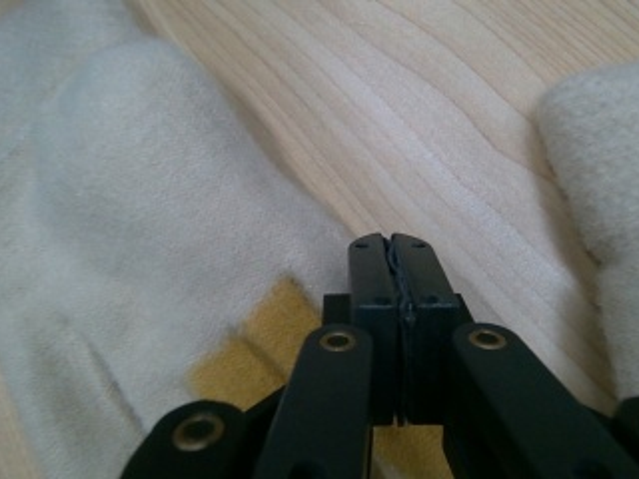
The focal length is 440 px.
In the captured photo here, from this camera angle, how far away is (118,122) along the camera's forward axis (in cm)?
11.0

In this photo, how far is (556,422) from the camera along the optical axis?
0.163 ft

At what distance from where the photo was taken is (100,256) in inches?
4.82

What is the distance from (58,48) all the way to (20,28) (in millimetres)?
20

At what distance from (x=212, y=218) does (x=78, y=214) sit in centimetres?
4.1

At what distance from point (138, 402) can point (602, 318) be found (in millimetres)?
114

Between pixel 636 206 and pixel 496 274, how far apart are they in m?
0.038

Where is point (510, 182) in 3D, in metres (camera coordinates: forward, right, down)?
(0.124, 0.056, -0.017)

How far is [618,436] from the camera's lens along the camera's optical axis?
0.173ft

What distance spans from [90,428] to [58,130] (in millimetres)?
79

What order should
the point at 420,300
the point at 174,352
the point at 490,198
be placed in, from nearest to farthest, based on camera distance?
the point at 420,300 < the point at 174,352 < the point at 490,198

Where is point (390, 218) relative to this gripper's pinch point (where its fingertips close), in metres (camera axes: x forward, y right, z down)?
(0.014, 0.004, -0.013)

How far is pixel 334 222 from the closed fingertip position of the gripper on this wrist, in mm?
21

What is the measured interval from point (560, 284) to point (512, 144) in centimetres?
4.4

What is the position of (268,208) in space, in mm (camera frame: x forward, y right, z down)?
(109, -12, -8)

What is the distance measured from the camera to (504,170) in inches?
4.94

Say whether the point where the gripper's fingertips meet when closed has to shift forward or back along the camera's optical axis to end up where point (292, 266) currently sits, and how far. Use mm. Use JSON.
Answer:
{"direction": "back", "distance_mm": 20}

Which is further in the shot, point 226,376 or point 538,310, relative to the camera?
point 538,310

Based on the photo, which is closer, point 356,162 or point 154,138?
point 154,138

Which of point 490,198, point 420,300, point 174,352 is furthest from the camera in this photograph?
point 490,198

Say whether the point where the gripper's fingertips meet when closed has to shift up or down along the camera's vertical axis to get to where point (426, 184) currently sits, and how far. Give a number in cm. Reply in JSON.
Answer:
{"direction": "up", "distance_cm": 2.3}

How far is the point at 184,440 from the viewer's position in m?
0.055

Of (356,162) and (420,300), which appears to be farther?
(356,162)

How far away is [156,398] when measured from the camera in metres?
0.093

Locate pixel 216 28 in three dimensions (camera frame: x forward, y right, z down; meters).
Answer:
(0.153, -0.036, -0.073)

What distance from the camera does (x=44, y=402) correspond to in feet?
0.403

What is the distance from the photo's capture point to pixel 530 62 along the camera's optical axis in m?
0.135
